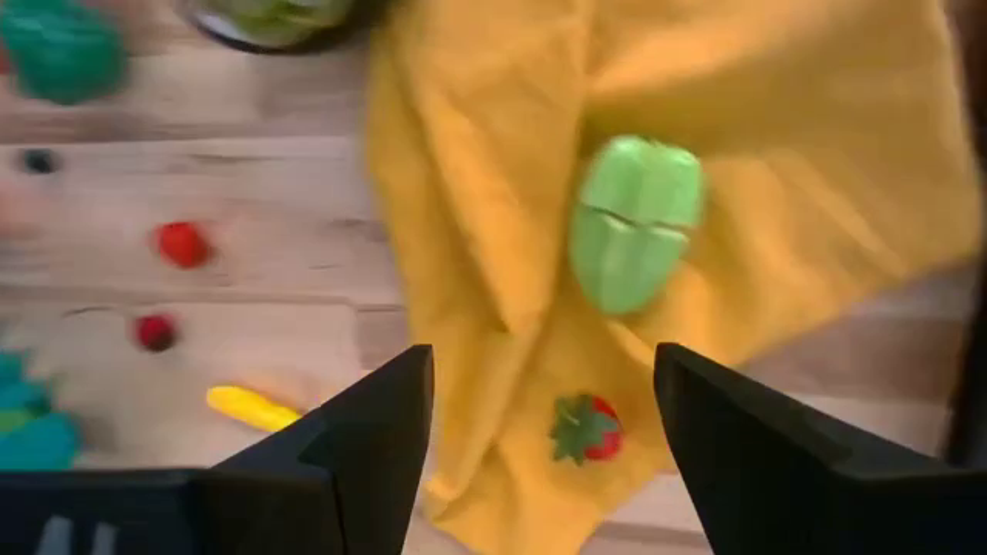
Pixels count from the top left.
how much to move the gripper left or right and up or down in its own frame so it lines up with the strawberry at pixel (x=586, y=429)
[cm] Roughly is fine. 3 cm right and 10 cm down
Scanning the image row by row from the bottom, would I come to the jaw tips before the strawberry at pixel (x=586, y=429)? no
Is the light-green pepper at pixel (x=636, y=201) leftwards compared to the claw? no
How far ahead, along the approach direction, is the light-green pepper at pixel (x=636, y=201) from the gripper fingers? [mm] 119 mm
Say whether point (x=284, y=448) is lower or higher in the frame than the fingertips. lower
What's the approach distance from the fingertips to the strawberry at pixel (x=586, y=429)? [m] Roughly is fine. 0.11 m
